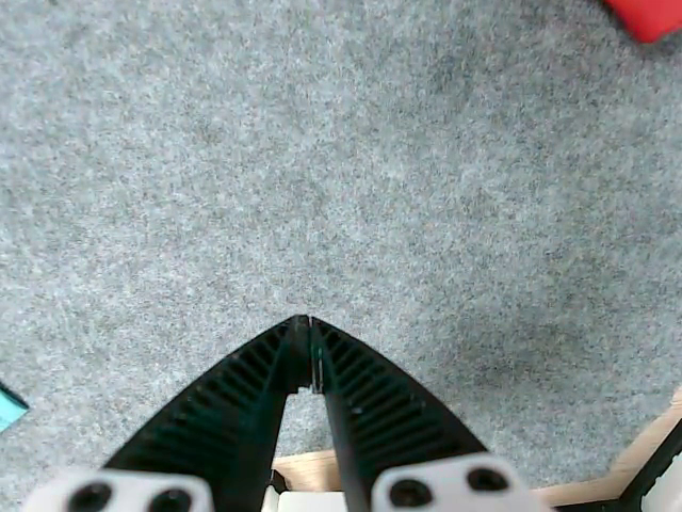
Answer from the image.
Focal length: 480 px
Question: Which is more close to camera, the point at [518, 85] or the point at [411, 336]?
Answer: The point at [518, 85]

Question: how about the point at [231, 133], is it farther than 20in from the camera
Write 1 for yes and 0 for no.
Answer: 0

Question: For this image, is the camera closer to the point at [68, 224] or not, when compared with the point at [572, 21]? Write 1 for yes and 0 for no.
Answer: 0

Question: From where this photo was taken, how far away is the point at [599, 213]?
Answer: 8.3in

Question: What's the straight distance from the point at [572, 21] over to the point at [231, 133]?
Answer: 5.5in

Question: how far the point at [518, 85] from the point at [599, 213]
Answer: 2.7in

